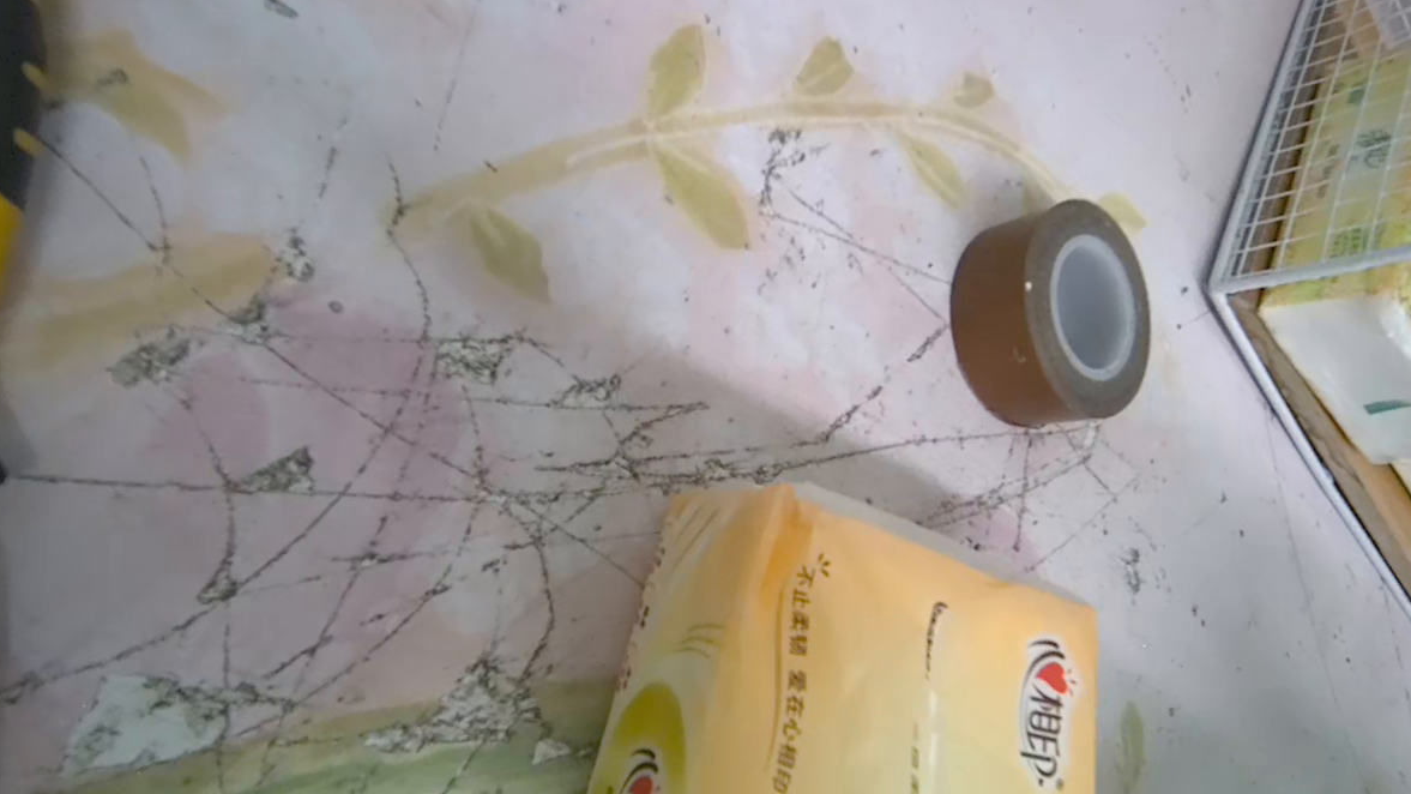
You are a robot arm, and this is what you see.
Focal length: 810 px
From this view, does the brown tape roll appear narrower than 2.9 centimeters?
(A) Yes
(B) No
(B) No

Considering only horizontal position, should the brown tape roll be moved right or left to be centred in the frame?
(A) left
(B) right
(A) left

